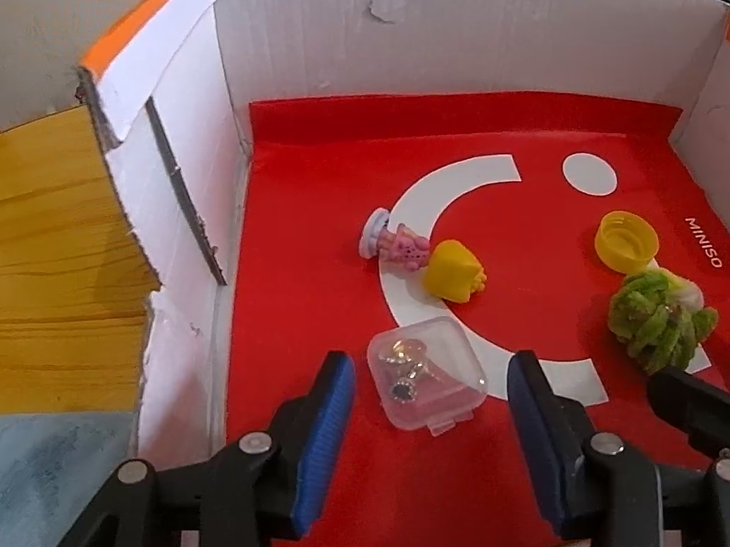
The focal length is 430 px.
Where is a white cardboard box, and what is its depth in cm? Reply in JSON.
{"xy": [458, 18], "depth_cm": 18.3}
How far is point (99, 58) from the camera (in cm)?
6.7
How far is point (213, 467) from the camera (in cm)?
7.2
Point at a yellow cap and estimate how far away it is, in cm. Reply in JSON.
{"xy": [627, 241], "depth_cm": 18.6}
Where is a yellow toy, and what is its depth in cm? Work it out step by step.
Location: (454, 272)
Endpoints: (430, 253), (472, 295)
Apparent size = sqrt((472 - 430)**2 + (295 - 253)**2) = 59 px
True size ~ 2.2 cm
Depth = focal length * true size / apparent size = 430 * 2.2 / 59 = 16.0 cm
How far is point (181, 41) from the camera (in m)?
0.115
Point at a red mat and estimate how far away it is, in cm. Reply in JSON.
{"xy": [359, 497], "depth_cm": 11.8}
